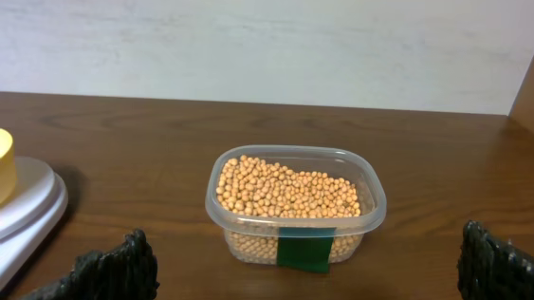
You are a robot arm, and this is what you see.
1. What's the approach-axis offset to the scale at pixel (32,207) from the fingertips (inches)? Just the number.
6.2
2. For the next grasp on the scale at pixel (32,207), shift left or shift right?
left
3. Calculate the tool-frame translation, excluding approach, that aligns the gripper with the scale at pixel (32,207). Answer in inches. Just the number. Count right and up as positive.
[-9.6, -3.5]
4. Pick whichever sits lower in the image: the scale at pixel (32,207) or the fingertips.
the fingertips
